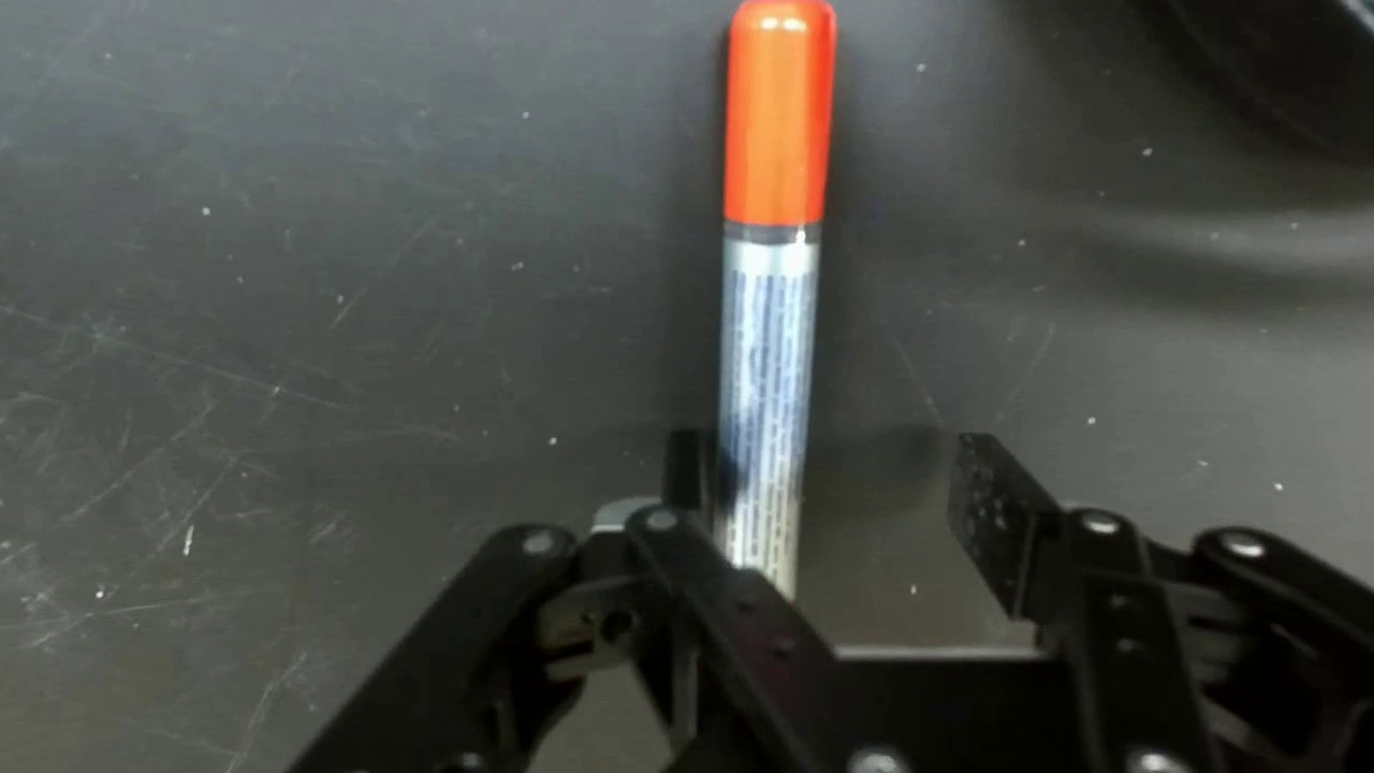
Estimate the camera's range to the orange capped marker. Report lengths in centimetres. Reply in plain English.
13.0 cm.
